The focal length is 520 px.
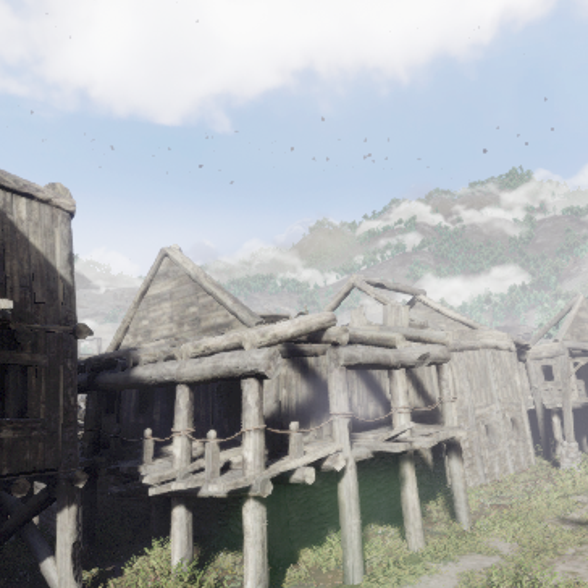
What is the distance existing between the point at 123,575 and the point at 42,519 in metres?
10.8

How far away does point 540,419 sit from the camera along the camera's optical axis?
23.4m

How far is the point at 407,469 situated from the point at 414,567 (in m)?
2.52

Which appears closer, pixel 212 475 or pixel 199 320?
pixel 212 475

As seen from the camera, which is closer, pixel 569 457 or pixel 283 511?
pixel 283 511

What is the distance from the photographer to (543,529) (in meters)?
12.6

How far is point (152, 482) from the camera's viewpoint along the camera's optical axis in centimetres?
1048

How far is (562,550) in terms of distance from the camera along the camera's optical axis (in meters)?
10.8

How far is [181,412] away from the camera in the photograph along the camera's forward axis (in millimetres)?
11484

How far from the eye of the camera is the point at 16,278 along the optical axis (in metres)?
10.2

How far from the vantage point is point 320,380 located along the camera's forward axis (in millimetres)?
14025

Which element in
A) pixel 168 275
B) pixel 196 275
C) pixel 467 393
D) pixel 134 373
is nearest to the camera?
pixel 134 373

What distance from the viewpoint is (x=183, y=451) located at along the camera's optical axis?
1122 centimetres

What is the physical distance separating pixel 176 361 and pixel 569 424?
55.1ft

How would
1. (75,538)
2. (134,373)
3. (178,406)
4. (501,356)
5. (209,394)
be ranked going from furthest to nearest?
(501,356) → (209,394) → (134,373) → (178,406) → (75,538)

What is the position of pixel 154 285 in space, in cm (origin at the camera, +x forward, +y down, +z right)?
(1767, -21, -453)

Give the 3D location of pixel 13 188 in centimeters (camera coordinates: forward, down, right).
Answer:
(1047, -196, -526)

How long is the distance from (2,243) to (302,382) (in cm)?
736

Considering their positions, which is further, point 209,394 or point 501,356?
point 501,356

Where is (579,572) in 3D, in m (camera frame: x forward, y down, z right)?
(9.77, 5.69, 5.80)

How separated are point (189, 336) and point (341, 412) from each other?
646 centimetres

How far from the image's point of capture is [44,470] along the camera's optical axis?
33.4ft

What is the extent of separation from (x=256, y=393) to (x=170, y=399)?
21.8 ft
